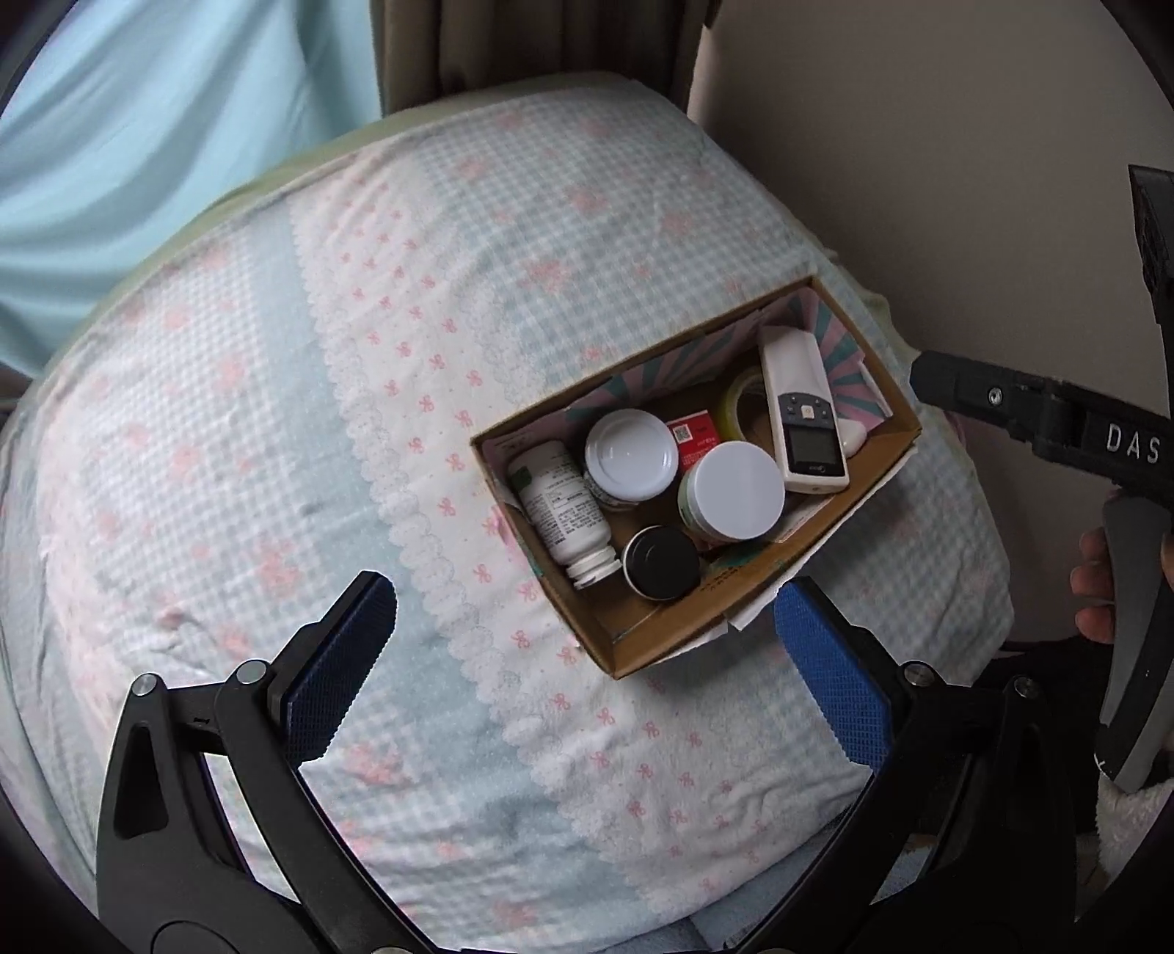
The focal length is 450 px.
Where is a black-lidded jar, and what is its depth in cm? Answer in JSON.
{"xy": [661, 562], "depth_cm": 31.2}
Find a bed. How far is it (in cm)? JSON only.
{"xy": [294, 440], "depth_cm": 35.9}
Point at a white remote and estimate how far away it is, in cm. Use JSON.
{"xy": [802, 411], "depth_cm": 32.5}
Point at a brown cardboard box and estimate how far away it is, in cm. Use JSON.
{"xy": [822, 528], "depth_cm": 27.5}
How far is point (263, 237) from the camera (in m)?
0.417
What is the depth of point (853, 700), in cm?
7.0
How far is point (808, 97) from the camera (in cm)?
49.5
